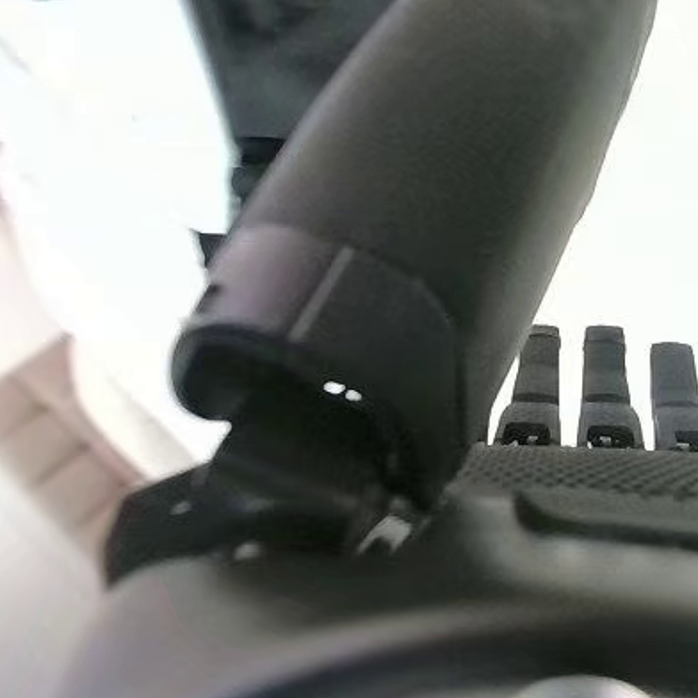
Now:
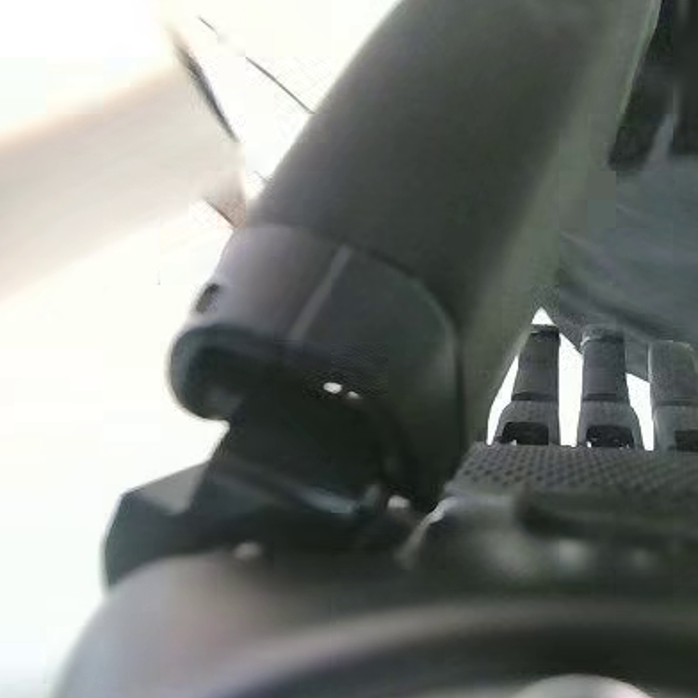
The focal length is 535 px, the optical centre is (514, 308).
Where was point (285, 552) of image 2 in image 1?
on the gripper
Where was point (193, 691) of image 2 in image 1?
on the gripper
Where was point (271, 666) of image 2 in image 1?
on the gripper
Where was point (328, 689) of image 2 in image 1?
on the gripper
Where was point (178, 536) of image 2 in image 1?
on the gripper
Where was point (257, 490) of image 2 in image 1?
on the gripper
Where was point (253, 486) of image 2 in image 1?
on the gripper
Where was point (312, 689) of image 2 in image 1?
on the gripper
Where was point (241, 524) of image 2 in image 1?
on the gripper
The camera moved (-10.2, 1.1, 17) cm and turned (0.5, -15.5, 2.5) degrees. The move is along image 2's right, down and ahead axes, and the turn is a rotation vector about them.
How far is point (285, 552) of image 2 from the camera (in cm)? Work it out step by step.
Match in image 1: it moves with the camera, so can't triangulate
Depth ≈ 5.5 cm
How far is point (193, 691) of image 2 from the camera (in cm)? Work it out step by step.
Match in image 1: it moves with the camera, so can't triangulate
Depth ≈ 4.6 cm
